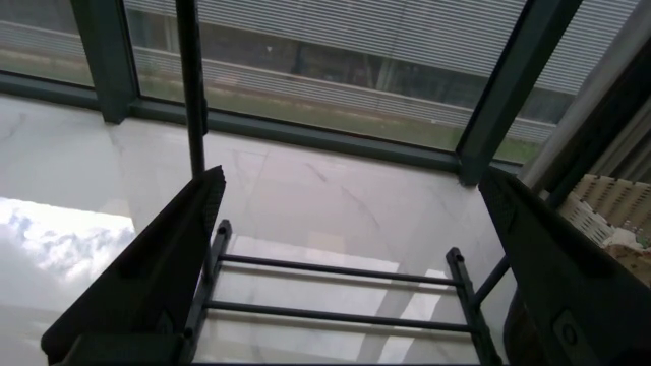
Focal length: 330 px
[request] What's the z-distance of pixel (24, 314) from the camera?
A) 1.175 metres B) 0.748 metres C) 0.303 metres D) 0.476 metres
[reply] B
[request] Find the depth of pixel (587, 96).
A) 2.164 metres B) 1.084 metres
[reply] B
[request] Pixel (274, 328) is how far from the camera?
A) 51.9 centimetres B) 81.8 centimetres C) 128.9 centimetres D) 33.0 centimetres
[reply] B
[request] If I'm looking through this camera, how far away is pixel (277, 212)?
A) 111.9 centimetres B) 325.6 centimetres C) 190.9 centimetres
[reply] A
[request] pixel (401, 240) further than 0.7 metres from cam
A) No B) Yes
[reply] B
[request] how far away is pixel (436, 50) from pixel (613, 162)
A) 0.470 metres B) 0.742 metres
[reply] B
